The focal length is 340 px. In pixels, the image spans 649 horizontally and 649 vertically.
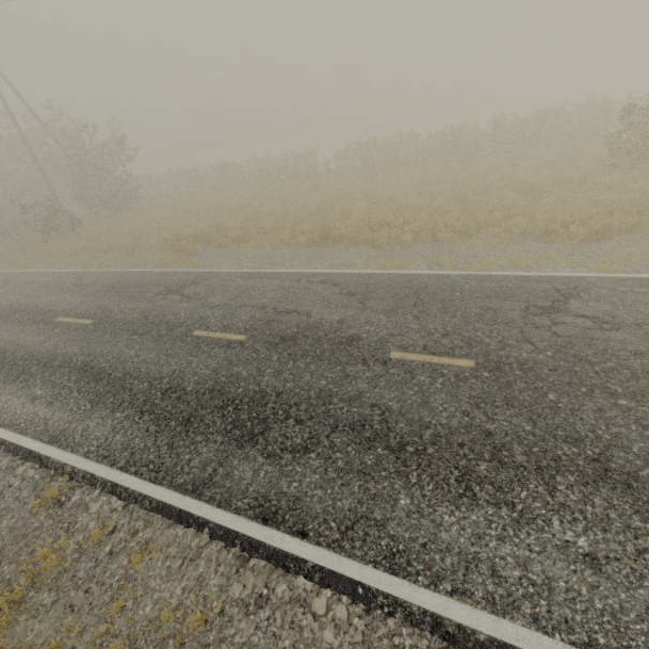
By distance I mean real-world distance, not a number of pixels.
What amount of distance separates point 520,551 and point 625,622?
0.91m

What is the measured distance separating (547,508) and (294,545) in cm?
307

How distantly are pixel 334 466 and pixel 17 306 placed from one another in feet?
46.7

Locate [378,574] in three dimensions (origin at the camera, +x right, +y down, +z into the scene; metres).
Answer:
(0.62, 2.84, 3.83)

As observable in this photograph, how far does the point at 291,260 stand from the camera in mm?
12113

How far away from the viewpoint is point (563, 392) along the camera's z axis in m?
5.19

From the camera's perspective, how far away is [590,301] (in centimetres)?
690

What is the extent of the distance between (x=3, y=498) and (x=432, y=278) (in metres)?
9.86

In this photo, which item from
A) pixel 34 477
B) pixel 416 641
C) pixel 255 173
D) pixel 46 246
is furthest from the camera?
pixel 255 173

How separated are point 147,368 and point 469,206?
11.4m

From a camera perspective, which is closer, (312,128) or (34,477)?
(34,477)

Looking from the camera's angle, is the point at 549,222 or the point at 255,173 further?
the point at 255,173

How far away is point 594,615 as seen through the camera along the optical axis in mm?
3222

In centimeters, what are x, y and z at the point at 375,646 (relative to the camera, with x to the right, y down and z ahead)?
(52, 329, 345)

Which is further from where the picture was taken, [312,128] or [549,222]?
[312,128]

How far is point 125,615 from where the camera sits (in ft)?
13.3

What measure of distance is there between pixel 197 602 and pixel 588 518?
4680mm

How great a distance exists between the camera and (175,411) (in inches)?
258

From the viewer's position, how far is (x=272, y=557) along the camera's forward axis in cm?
426

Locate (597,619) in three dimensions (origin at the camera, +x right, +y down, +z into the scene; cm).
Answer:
(258, 279, 319)

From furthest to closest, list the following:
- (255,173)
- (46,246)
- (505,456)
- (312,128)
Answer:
1. (312,128)
2. (255,173)
3. (46,246)
4. (505,456)

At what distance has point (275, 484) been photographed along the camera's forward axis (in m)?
4.94
